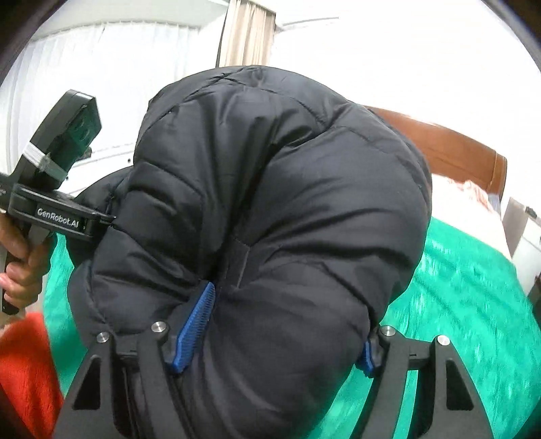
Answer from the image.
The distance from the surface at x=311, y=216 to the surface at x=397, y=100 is 7 ft.
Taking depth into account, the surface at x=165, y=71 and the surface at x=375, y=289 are 10 ft apart.
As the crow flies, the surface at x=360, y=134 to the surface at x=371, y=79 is 7 ft.
